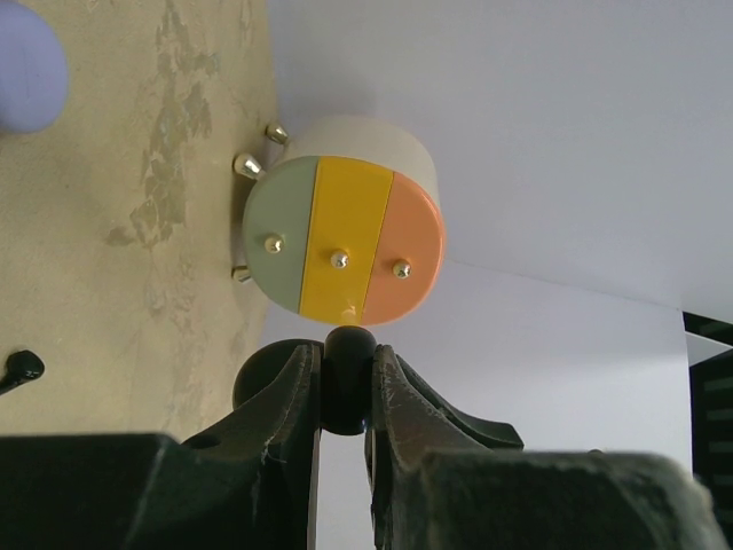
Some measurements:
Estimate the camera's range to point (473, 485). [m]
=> Approximately 0.031m.
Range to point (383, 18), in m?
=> 0.503m.
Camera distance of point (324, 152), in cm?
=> Roughly 47.1cm.
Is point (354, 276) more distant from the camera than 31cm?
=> yes
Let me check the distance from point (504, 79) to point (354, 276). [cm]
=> It's about 30.6cm.
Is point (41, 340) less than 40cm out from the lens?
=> yes
